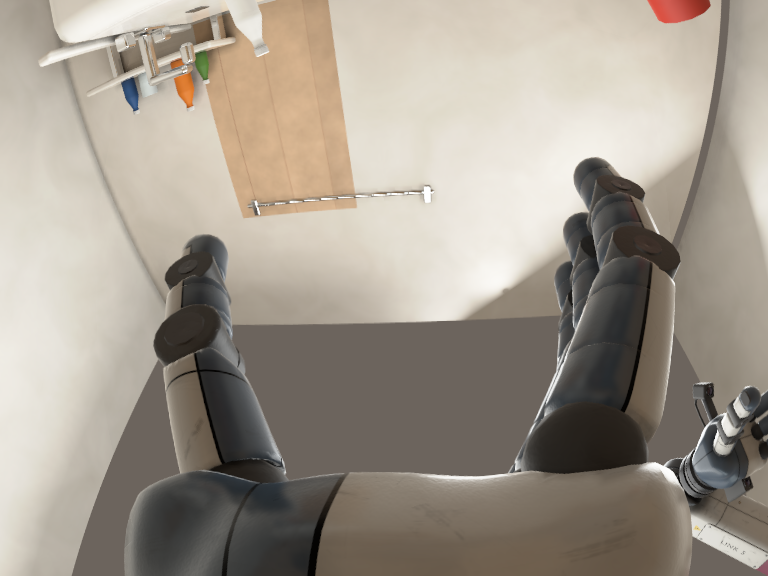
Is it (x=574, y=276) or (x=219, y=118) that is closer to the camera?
(x=574, y=276)

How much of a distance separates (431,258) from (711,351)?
5.099 ft

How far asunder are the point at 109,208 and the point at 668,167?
108.12 inches

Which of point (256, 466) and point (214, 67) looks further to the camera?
point (214, 67)

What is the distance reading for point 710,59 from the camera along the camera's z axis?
2.945ft

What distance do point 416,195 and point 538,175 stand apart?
1.718 feet

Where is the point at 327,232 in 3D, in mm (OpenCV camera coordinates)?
(-255, -250, 1630)

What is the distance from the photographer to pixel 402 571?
2.4 cm

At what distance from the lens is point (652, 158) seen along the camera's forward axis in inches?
49.37

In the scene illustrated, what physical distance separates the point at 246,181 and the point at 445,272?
1.009 m

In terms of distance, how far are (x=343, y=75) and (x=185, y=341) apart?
1.349 m

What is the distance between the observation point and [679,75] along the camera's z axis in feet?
3.244

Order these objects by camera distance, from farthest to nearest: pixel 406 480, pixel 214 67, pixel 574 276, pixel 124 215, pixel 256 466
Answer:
pixel 124 215 > pixel 214 67 > pixel 574 276 > pixel 256 466 > pixel 406 480

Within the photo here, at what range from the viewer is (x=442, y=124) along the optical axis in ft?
4.210

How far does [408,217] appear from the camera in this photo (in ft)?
5.117

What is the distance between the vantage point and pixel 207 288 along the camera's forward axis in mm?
107

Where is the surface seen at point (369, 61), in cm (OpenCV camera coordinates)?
(-5.2, -80.9, 114.0)

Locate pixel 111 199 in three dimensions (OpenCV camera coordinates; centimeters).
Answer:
(-142.9, -46.4, 151.7)

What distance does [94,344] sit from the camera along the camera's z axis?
139.0cm

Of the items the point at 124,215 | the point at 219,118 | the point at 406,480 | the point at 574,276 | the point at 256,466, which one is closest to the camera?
the point at 406,480

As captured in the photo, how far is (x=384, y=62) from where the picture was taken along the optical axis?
1.140 meters

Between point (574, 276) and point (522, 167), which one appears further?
point (522, 167)

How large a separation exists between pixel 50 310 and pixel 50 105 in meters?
0.923
